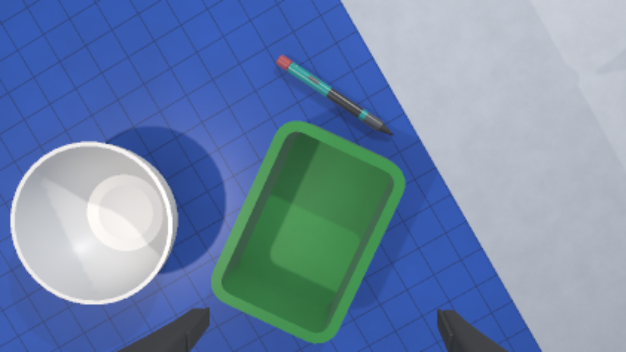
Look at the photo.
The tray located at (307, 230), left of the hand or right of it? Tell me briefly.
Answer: Left!
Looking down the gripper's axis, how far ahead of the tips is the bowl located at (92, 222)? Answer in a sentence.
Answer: I'd say 18.9 cm.
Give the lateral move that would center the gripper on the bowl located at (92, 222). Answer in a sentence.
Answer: It's 20.3 cm to the left.
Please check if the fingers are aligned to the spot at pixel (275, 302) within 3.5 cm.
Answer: No.
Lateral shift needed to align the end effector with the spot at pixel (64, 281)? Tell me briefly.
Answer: Looks like 20.4 cm to the left.
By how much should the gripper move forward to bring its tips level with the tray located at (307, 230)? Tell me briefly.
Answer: 18.7 cm or so.
